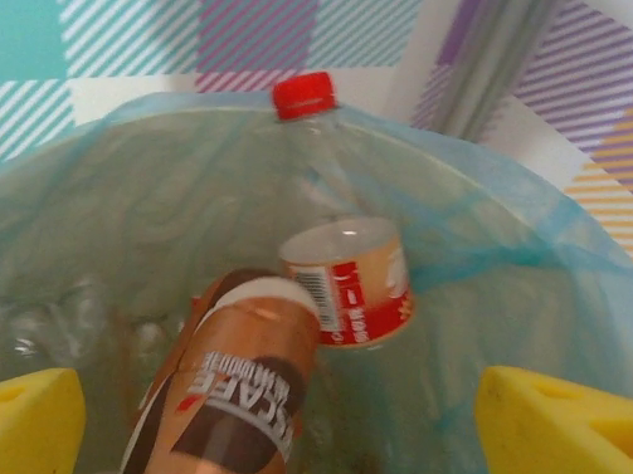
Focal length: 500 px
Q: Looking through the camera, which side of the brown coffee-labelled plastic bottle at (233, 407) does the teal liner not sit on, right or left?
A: Right.
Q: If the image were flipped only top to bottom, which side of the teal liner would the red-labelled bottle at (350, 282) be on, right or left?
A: Right.
